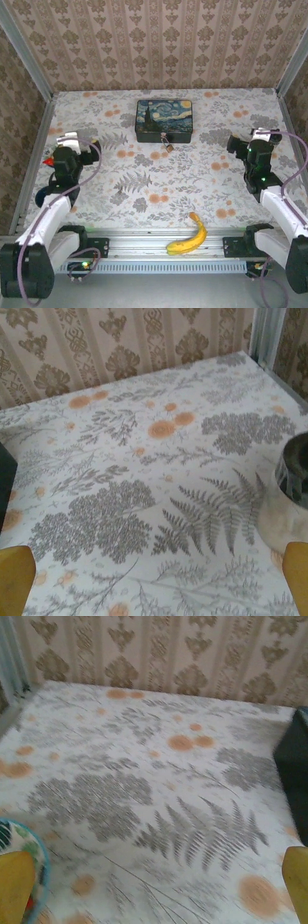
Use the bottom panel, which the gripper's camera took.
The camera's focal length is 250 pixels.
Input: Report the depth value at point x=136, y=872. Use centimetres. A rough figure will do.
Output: Approx. 26 cm
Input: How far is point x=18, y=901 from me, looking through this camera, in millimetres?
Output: Approx. 86 mm
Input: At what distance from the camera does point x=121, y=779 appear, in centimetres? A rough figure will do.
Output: Approx. 34 cm
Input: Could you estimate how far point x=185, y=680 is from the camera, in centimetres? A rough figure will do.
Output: Approx. 51 cm
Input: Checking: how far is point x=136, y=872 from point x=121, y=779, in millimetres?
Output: Approx. 129 mm
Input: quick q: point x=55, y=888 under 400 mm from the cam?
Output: Yes
